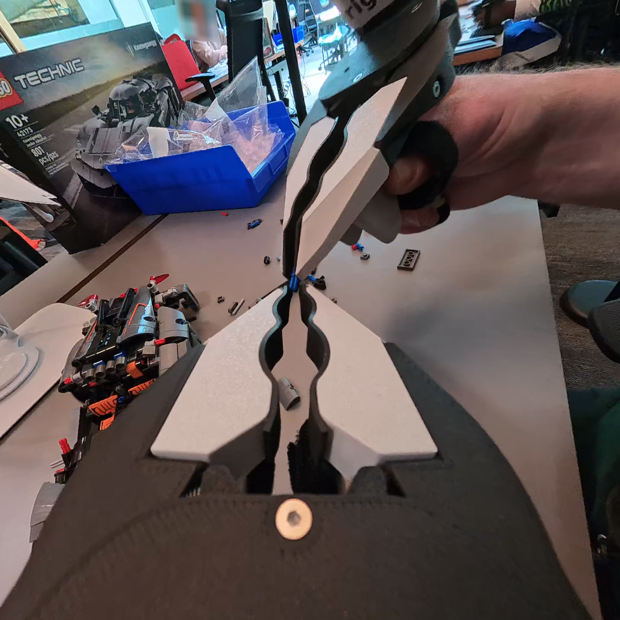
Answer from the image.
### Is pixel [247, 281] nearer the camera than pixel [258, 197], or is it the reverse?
pixel [247, 281]

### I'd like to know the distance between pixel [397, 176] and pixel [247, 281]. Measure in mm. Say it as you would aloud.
two hundred forty-four millimetres

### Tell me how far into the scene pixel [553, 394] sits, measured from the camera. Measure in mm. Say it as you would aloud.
one hundred ninety-eight millimetres

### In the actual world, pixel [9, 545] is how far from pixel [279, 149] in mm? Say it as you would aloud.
five hundred eighty-six millimetres

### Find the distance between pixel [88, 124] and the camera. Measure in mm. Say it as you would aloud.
four hundred eighty-seven millimetres

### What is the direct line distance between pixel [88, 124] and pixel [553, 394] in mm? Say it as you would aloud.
seven hundred eighteen millimetres

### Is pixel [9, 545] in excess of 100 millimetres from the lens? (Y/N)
Y

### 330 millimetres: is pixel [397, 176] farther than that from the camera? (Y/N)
N

